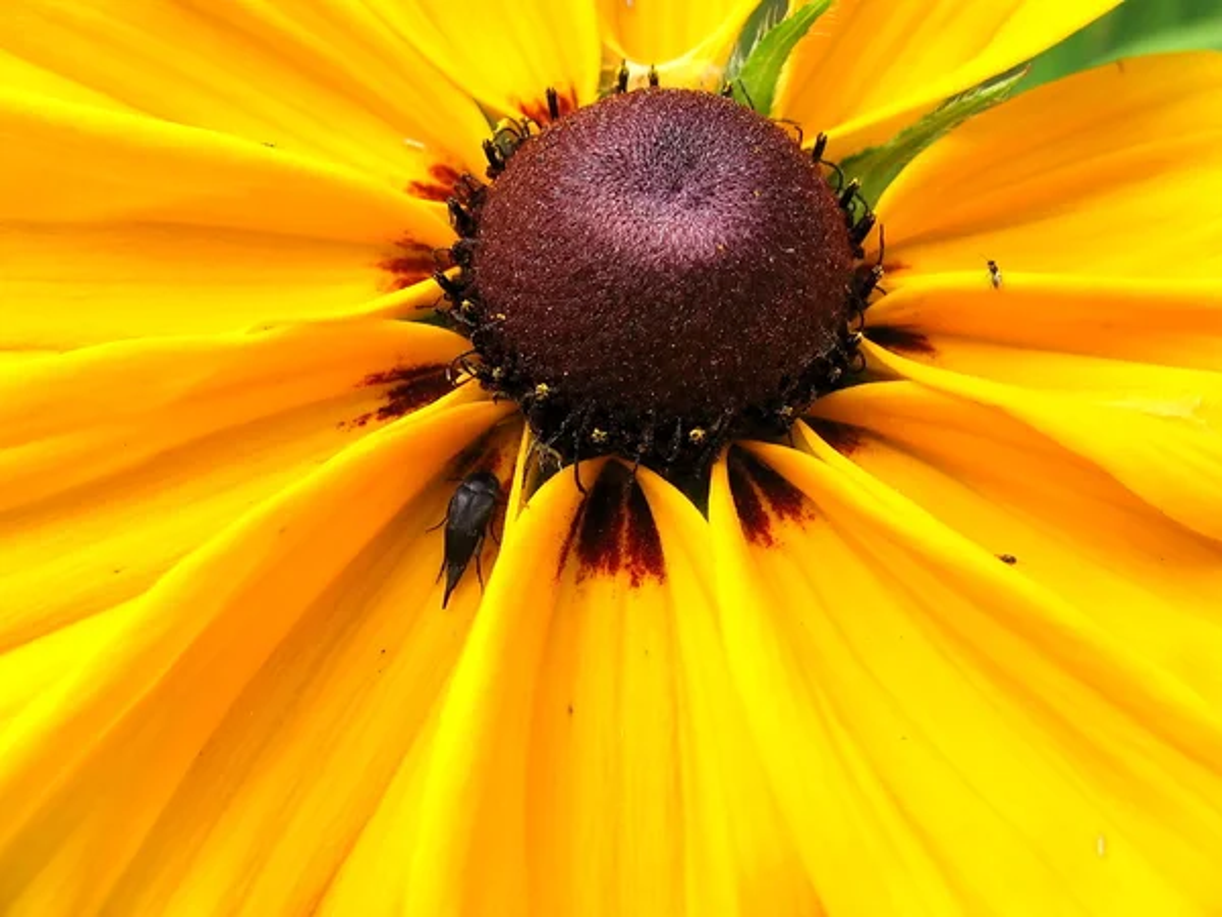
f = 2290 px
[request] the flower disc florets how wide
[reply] 0.016 m.
